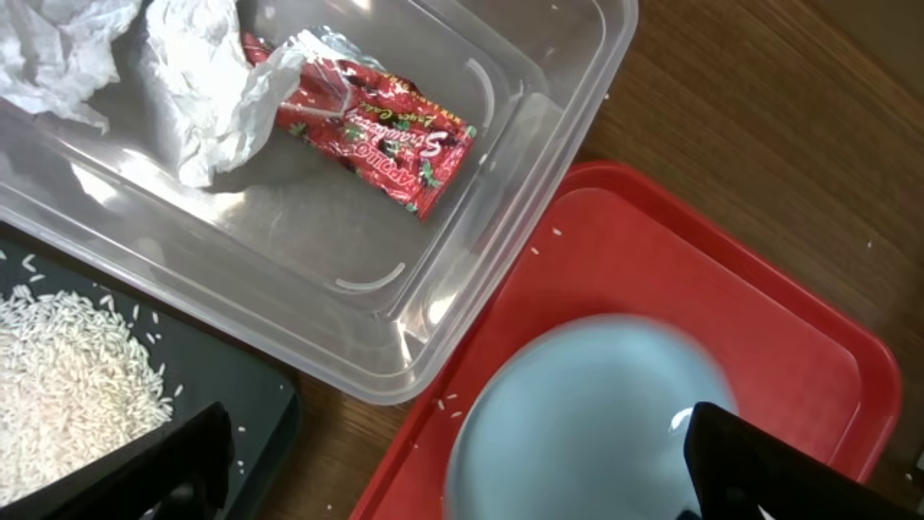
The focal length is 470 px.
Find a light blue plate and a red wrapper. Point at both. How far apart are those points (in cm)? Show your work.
Light blue plate: at (569, 448), depth ~ 26.4 cm
Red wrapper: at (357, 110), depth ~ 23.3 cm
Gap in the image plane ~ 21.3 cm
Depth gap = 26.4 - 23.3 = 3.1 cm
Straight-line distance = sqrt(gap in the image plane**2 + depth gap**2) = sqrt(21.3**2 + 3.1**2) = 21.5 cm
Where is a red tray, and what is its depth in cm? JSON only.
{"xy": [627, 253], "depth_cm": 28.9}
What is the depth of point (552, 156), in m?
0.17
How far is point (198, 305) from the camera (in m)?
0.16
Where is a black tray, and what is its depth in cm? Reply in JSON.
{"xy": [223, 376], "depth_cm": 25.1}
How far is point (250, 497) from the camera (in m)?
0.26
